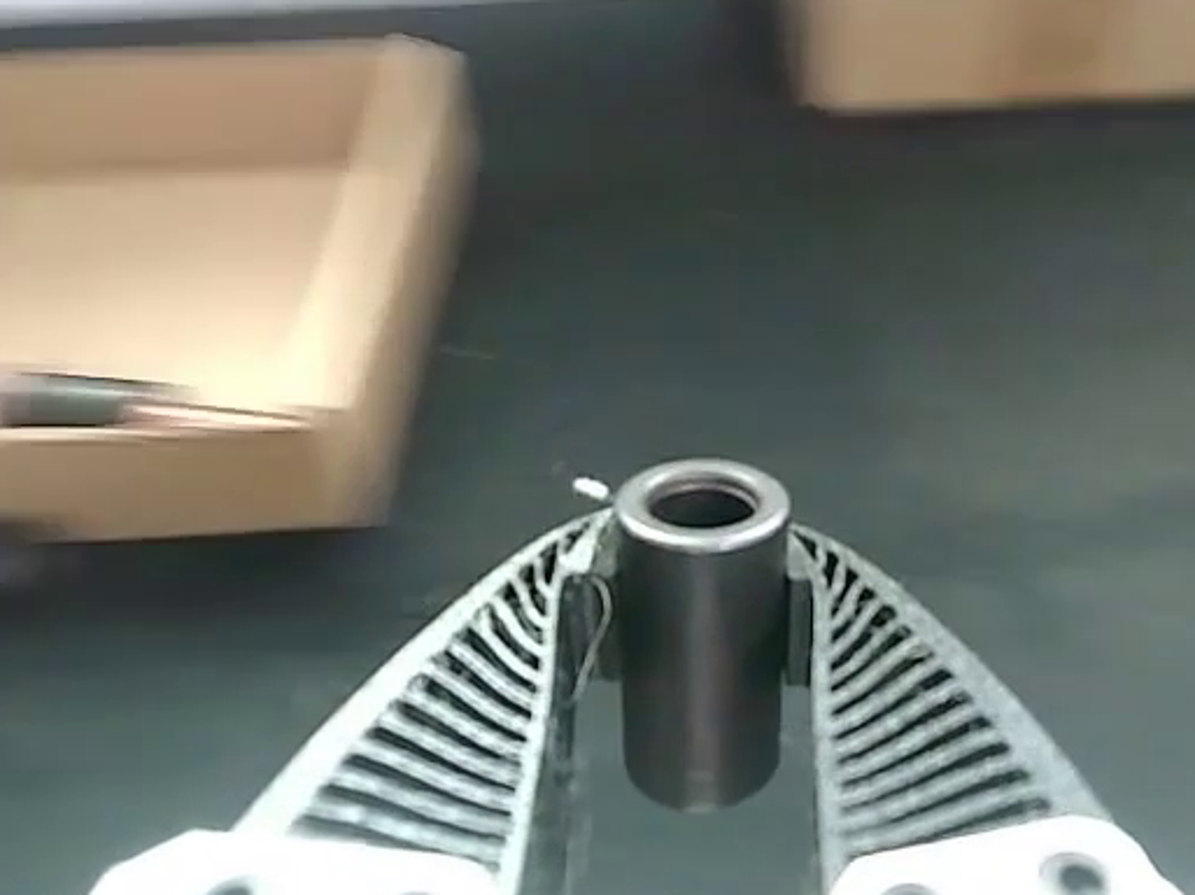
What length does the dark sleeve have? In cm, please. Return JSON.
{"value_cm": 4.2}
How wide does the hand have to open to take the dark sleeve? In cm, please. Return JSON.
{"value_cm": 2.1}
